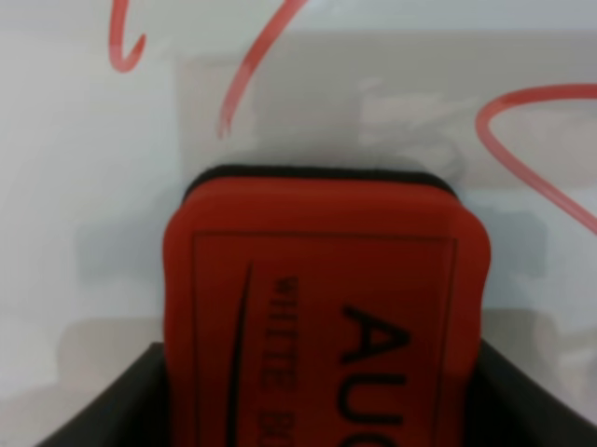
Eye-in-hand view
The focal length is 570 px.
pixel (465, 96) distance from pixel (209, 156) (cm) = 5
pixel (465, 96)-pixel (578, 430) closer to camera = pixel (578, 430)
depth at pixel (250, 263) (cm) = 10
